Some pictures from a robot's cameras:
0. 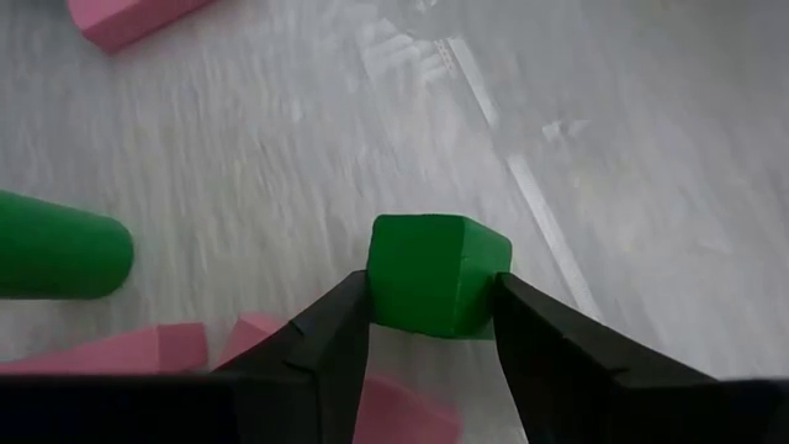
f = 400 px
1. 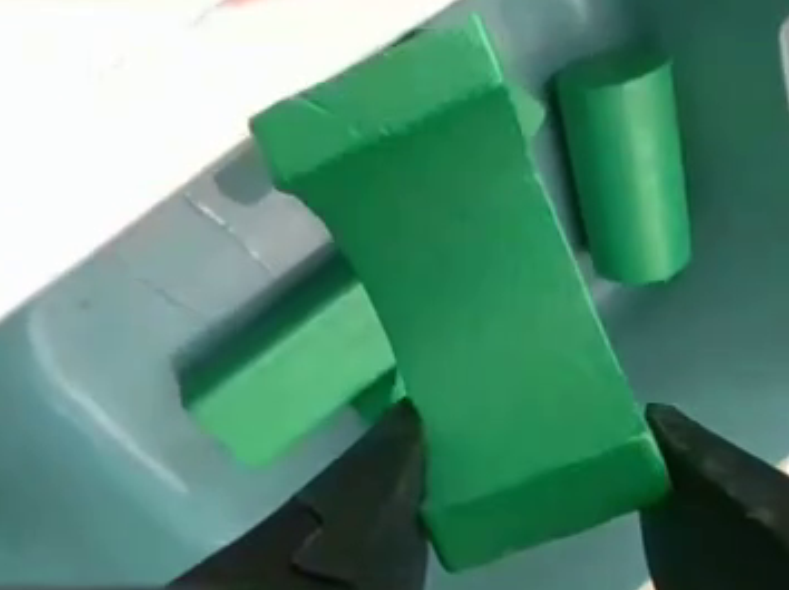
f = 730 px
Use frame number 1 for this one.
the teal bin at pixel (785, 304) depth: 21cm.
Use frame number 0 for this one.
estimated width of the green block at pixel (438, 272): 3cm.
